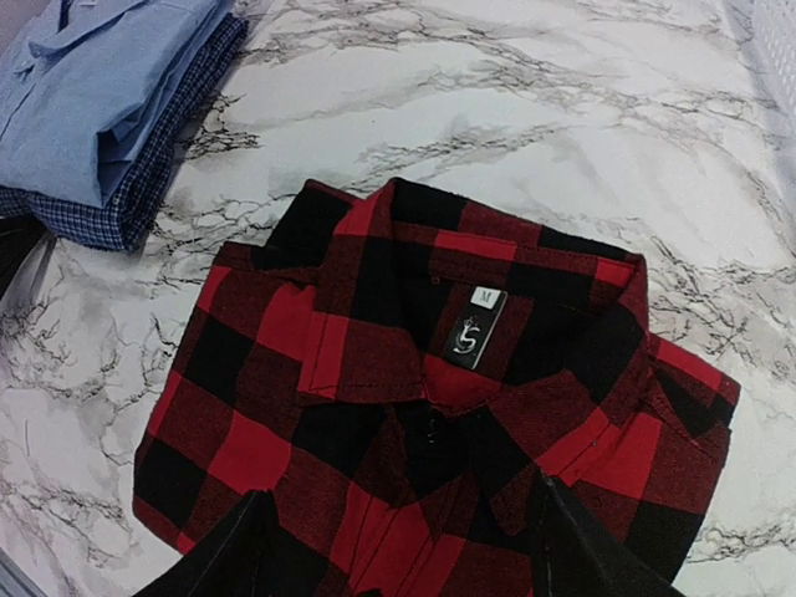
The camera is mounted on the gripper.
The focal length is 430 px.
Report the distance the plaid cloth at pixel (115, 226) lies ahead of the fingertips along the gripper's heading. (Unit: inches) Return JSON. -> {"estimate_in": 6.7}
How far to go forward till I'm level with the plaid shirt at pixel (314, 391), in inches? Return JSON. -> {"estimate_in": 3.4}
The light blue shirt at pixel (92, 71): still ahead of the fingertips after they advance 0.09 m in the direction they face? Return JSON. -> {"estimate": true}
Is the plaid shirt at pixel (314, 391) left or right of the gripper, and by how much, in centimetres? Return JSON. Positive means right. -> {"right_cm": -3.3}
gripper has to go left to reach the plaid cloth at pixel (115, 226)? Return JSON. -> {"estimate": true}
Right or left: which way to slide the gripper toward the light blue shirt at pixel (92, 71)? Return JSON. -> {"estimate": "left"}
